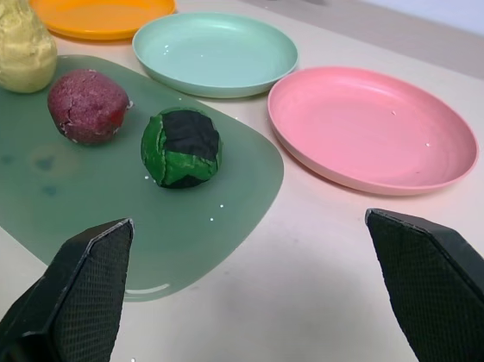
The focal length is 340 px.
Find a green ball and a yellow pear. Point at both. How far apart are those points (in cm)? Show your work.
Green ball: pixel (180, 141), depth ≈ 22.9 cm
Yellow pear: pixel (11, 45), depth ≈ 28.7 cm
Difference across the image ≈ 17.7 cm
Depth difference = 28.7 − 22.9 = 5.8 cm
Straight-line distance = √(difference across the image² + depth difference²) = √(17.7² + 5.8²) = 18.6 cm
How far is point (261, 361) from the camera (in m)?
0.187
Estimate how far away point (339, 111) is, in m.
0.357
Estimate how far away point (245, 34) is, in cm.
45.2
